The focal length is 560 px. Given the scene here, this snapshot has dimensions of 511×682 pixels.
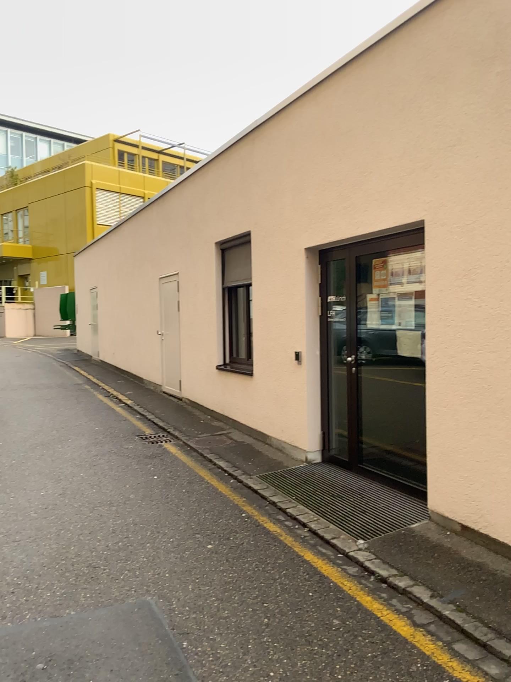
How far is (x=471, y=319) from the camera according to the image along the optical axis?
3.76 m

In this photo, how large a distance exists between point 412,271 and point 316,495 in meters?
2.01

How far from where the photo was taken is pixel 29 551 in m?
3.60

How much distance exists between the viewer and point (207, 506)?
15.0 feet

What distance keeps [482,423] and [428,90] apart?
2373 mm

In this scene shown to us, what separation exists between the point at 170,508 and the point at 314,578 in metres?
1.54

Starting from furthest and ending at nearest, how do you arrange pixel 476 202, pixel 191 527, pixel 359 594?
pixel 191 527 → pixel 476 202 → pixel 359 594

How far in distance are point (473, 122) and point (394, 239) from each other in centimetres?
124

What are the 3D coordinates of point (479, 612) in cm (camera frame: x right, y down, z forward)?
(118, 147, 297)

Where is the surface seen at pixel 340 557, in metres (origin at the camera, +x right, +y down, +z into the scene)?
(0.56, 1.44, 3.65)

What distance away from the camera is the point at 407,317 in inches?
182

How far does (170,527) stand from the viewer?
13.5 feet

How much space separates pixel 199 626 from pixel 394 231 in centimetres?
322

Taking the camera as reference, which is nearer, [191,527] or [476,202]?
[476,202]

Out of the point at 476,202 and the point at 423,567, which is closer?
the point at 423,567

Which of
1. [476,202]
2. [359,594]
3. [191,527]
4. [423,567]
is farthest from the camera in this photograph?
[191,527]

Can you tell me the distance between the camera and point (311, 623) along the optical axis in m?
2.92

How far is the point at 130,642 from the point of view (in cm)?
268

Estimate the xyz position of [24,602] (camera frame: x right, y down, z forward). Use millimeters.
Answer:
(-1229, 1431, 3014)

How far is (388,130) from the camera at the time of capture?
4.48 m

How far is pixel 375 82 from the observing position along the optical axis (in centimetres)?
461

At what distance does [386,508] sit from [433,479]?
501mm
